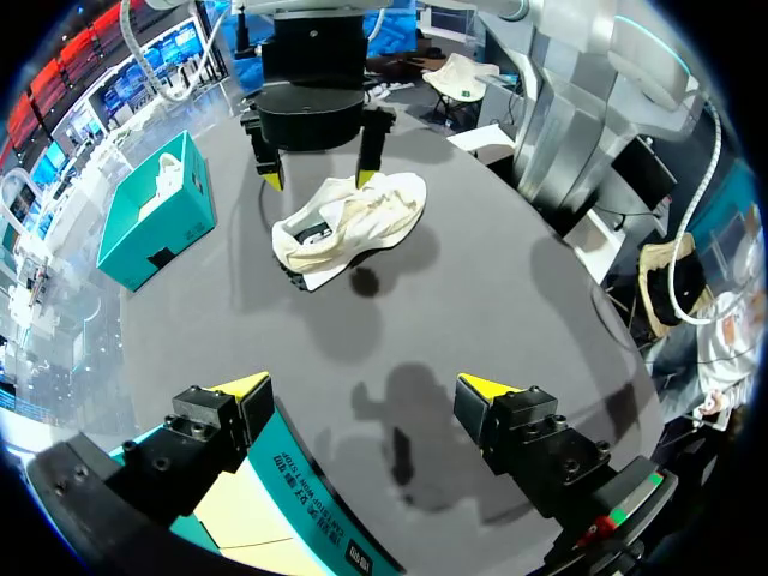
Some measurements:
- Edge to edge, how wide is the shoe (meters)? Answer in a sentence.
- The breadth of the shoe is about 0.126 m.
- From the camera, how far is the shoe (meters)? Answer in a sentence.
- The z-distance from the camera to the shoe is 0.345 m.
